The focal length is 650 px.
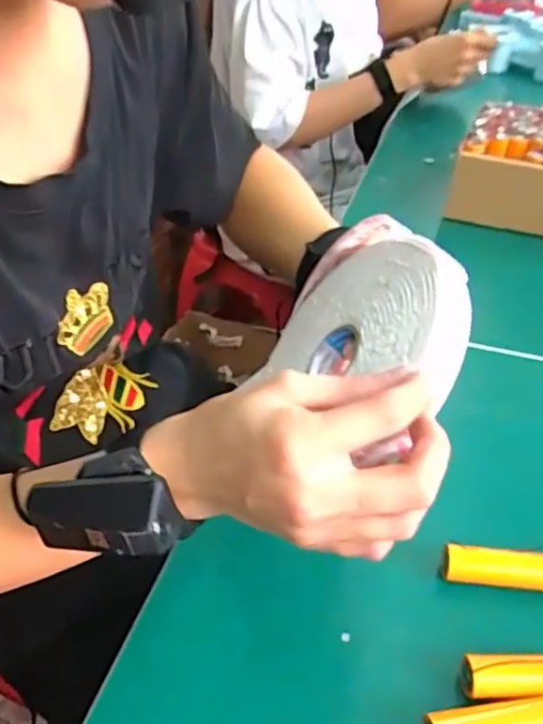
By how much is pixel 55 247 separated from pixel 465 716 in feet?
1.113

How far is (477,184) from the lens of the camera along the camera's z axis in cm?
77.5

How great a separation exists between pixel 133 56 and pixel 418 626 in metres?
0.385

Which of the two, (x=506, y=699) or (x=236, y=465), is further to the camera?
(x=506, y=699)

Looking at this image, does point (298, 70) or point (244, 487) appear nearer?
point (244, 487)

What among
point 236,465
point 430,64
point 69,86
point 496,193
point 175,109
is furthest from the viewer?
point 430,64

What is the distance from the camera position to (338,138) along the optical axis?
121.3cm

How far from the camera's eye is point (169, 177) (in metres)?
0.526

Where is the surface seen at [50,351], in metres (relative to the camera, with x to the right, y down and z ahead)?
(-0.137, -0.005, 0.393)

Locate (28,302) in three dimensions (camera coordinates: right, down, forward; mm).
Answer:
(-141, -33, 372)

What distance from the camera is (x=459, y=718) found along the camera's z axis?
0.306 meters

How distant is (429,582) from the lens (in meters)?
0.389

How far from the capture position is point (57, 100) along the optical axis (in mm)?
353

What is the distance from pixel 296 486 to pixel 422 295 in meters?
0.126

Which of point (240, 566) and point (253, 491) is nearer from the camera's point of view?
point (253, 491)

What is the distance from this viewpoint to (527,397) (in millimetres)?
539

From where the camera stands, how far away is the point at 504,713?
31.1 cm

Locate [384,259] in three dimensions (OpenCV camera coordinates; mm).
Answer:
(63, -56, 385)

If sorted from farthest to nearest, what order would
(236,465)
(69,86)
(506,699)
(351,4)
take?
1. (351,4)
2. (69,86)
3. (506,699)
4. (236,465)

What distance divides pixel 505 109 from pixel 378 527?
2.402 feet

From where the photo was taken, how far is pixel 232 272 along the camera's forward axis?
1.365 meters

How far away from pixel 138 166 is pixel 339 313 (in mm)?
180

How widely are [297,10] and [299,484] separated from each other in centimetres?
96.2
